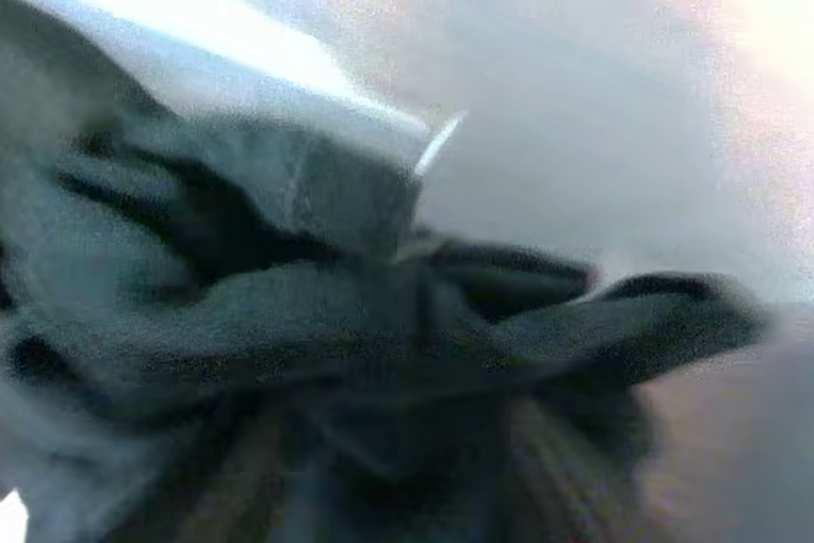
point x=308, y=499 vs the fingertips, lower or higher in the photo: lower
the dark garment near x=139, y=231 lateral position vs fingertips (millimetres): left: 37
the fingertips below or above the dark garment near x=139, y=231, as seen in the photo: below
